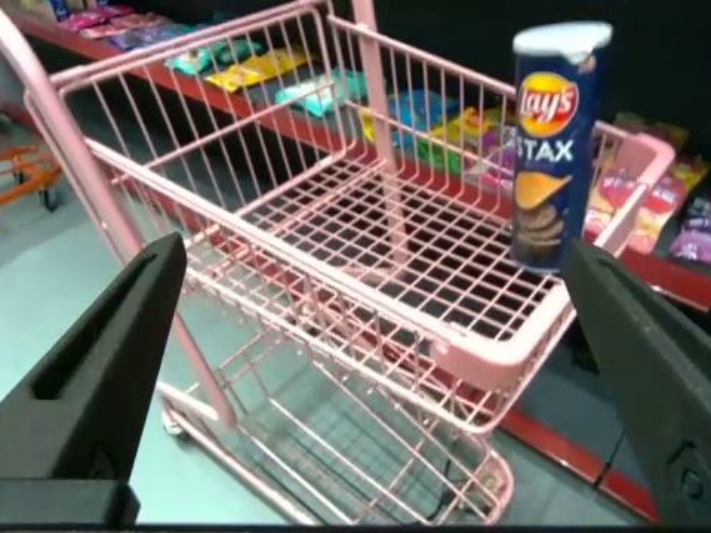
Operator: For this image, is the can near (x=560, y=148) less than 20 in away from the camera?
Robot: Yes
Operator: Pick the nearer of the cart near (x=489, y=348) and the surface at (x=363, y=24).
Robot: It's the cart near (x=489, y=348).
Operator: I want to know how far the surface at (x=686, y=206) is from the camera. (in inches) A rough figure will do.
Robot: Roughly 28 in from the viewpoint.
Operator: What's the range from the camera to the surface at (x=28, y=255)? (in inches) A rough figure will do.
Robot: About 56 in.
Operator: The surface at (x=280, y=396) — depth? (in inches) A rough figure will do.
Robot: Roughly 39 in.
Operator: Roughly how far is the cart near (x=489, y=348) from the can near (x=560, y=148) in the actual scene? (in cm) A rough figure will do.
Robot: Around 22 cm, point to point.
